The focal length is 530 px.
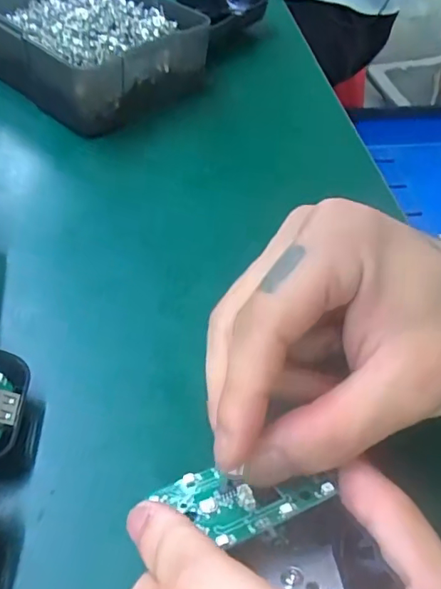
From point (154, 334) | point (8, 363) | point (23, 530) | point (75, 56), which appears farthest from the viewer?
point (75, 56)

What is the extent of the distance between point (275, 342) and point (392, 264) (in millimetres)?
43

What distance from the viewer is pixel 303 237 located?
0.545ft

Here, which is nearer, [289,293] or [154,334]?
[289,293]

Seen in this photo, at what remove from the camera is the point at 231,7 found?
0.45m

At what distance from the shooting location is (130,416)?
21.0 centimetres

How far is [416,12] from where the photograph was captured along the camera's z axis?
1990 mm

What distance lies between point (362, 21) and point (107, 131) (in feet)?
2.36

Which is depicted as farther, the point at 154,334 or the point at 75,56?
the point at 75,56

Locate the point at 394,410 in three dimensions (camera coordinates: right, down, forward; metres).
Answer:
(0.053, 0.035, 0.160)

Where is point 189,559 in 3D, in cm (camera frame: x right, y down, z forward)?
(-0.7, 6.2, 12.4)

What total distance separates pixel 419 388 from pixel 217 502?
0.07m

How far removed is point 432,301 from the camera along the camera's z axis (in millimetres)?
162

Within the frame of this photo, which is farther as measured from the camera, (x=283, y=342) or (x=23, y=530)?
(x=23, y=530)

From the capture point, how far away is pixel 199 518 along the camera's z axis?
6.53 inches

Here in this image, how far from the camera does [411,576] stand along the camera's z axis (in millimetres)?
137

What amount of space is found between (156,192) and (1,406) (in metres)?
0.16

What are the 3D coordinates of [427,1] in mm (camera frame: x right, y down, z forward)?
(763, -1078, 1957)

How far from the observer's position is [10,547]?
0.18 meters

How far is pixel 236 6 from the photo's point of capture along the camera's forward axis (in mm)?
452

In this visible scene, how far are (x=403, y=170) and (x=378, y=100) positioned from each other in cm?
75.1

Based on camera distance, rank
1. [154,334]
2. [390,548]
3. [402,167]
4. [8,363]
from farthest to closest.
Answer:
[402,167] → [154,334] → [8,363] → [390,548]
